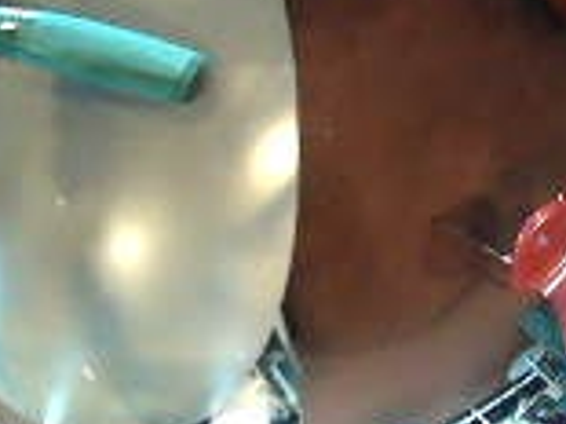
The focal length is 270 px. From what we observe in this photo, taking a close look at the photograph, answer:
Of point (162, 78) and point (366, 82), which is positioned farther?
point (366, 82)

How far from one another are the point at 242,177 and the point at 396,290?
125.7 cm

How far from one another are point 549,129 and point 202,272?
1.65 meters

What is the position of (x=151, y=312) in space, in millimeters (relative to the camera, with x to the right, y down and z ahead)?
(-135, 96, 265)

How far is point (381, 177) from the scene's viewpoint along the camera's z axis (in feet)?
3.33

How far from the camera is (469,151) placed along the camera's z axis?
981mm

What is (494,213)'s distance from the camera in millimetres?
1108

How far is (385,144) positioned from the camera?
37.88 inches

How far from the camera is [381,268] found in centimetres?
119.1

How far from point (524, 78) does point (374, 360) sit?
1.74 meters

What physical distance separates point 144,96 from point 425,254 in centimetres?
128.4

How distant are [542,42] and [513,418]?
3.40 m

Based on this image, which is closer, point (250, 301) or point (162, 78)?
point (162, 78)

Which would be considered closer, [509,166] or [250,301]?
[250,301]

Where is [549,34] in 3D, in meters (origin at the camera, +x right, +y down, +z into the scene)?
(1.195, -0.898, 0.737)

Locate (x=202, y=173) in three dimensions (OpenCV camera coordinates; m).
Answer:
(-0.064, -0.029, 0.219)

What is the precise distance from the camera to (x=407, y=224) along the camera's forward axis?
1.11 m

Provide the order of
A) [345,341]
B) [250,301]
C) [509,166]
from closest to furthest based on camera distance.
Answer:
[250,301] → [509,166] → [345,341]

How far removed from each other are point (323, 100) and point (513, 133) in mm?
924

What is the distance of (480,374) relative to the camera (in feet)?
5.78

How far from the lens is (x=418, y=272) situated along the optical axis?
3.992 feet

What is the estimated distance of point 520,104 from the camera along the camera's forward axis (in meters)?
0.89

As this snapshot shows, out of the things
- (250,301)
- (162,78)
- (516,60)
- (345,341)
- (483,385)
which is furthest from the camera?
(483,385)
